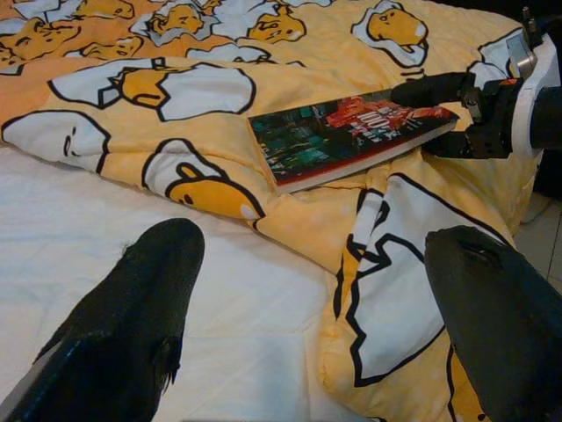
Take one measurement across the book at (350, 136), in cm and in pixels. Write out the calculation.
True size ≈ 20.4 cm
Edges: (264, 156), (454, 113)
Size in pixels = √((454 - 264)² + (156 - 113)²) = 195 px
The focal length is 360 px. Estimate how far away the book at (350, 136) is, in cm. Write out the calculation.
Depth = focal length × true size / size in pixels = 360 × 20.4 / 195 = 37.7 cm
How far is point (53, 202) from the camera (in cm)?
38.4
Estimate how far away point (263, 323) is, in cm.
29.8
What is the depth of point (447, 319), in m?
0.090
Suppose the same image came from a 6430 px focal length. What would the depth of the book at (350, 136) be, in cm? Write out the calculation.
Depth = focal length × true size / size in pixels = 6430 × 20.4 / 195 = 672.7 cm
